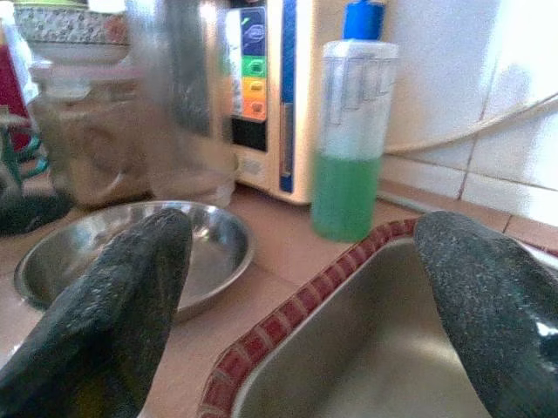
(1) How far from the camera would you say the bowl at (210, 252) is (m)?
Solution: Its depth is about 0.296 m.
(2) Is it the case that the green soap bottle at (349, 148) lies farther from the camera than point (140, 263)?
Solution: yes
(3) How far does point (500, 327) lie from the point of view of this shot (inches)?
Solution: Point (500, 327) sits about 2.5 in away.
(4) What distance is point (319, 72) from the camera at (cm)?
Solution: The depth is 28.9 cm.
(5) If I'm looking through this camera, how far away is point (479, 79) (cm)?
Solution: Point (479, 79) sits about 36.3 cm away.
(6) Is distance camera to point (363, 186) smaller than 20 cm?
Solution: no
